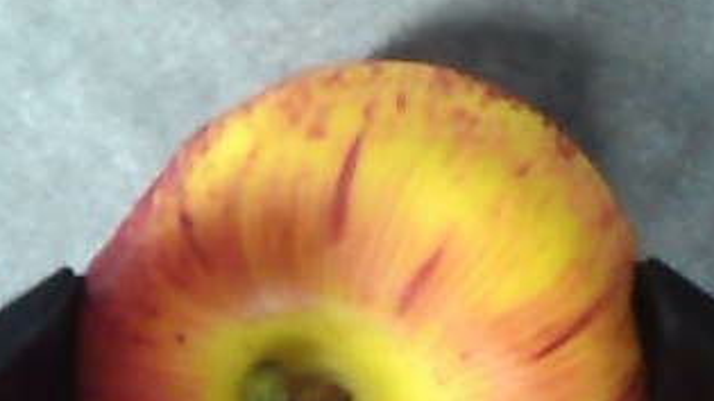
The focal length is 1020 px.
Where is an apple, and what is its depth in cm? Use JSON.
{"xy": [361, 381], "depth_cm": 10.1}
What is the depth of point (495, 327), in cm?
9.8
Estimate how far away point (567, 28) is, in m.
0.150
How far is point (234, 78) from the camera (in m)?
0.160
